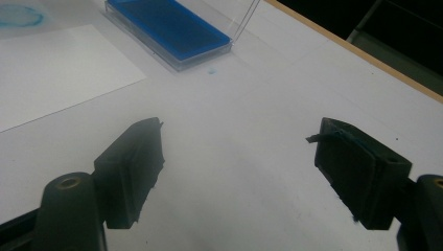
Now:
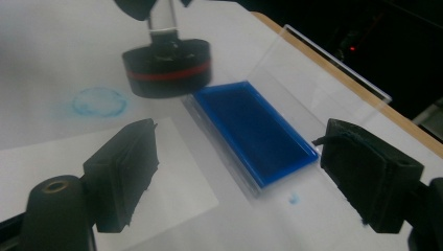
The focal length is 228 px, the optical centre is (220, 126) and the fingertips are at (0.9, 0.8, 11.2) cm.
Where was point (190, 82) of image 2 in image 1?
out of view
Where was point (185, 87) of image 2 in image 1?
out of view
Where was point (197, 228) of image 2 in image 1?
[131, 94]
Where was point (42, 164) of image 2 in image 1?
out of view
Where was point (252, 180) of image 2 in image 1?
[172, 57]
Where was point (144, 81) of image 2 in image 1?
out of view
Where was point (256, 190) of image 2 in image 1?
[176, 63]
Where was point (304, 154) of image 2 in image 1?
[218, 38]
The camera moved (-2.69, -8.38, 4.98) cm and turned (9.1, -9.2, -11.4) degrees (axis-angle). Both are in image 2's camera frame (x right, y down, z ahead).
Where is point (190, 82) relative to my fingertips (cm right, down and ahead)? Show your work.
In image 1: out of view, so can't triangulate
Depth by eye ≈ 13.5 cm
Right of the camera = (x - centre x) * depth / focal length = (190 - 220) * 13.5 / 228 = -1.8 cm
Down from the camera = (y - centre y) * depth / focal length = (82 - 126) * 13.5 / 228 = -2.6 cm
Offset = (right, down, depth) - fingertips = (-1.8, -2.6, 13.5) - (0.9, 0.8, 11.2) = (-2.7, -3.4, 2.3) cm
Between the fingers? no
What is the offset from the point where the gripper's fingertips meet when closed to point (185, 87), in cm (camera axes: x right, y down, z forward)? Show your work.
In image 1: out of view, so can't triangulate
Depth by eye ≈ 13.5 cm
Right of the camera = (x - centre x) * depth / focal length = (185 - 220) * 13.5 / 228 = -2.1 cm
Down from the camera = (y - centre y) * depth / focal length = (87 - 126) * 13.5 / 228 = -2.3 cm
Offset = (right, down, depth) - fingertips = (-2.1, -2.3, 13.5) - (0.9, 0.8, 11.2) = (-3.0, -3.1, 2.3) cm
Between the fingers? no
